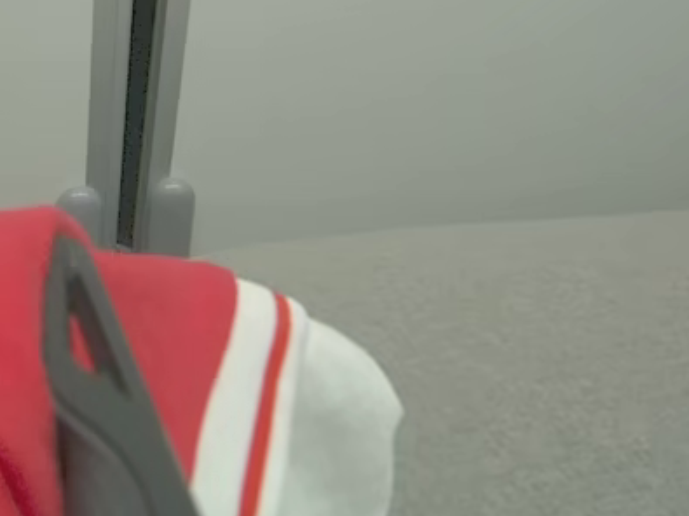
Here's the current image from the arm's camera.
i need the depth for the spot at pixel (290, 147)
No need to be exact.
=> About 29 inches.
Could you estimate how far the spot at pixel (545, 359) is from the camera? No need to be exact.
=> The depth is 14 inches.
depth of the spot at pixel (482, 244)
No need to be exact.
=> I'd estimate 18 inches.
